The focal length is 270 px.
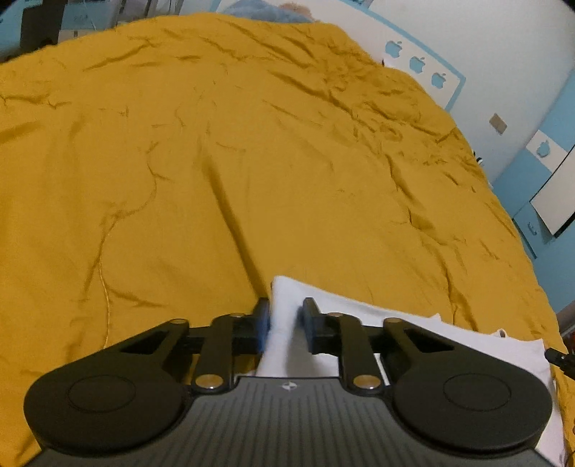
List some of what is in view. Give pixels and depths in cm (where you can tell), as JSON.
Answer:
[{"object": "mustard-yellow bed cover", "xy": [252, 162], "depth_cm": 27.8}, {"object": "white garment", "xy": [291, 326]}]

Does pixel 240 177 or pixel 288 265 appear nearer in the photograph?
pixel 288 265

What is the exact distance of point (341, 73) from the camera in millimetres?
889

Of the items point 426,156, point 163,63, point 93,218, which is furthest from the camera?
point 426,156

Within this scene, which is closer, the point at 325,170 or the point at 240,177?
the point at 240,177

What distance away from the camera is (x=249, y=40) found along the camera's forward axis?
2.236 feet

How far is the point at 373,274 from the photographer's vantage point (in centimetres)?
24.3

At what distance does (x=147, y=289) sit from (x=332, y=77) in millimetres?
1001

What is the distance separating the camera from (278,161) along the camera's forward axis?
302 mm

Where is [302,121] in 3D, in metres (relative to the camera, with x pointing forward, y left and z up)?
(0.436, -0.022, 0.209)

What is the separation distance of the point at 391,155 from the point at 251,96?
0.972ft

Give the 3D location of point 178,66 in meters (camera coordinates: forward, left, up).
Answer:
(0.417, 0.222, 0.349)

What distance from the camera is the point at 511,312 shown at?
0.323 metres

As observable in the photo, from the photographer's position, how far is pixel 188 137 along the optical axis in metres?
0.261

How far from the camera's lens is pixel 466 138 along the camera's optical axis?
1.466 m

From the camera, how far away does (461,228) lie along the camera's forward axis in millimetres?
428

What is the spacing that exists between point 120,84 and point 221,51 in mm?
422

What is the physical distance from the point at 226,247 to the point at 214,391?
143 mm
